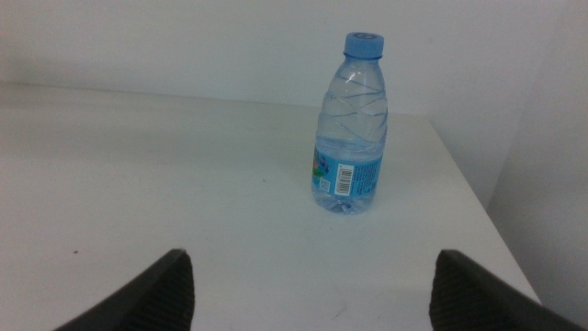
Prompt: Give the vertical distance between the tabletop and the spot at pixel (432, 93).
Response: about 3.8 centimetres

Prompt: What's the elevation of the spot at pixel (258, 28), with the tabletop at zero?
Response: about 10.8 centimetres

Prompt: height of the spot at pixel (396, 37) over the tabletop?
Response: about 11.4 centimetres

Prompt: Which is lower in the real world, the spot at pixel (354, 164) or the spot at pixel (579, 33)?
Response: the spot at pixel (354, 164)

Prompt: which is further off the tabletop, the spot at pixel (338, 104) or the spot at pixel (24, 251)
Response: the spot at pixel (338, 104)

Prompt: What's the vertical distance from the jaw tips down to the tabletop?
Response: about 16.3 centimetres

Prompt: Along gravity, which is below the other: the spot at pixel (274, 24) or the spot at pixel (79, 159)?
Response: the spot at pixel (79, 159)

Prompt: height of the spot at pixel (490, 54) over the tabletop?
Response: about 10.4 centimetres

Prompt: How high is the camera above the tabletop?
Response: about 25.0 centimetres

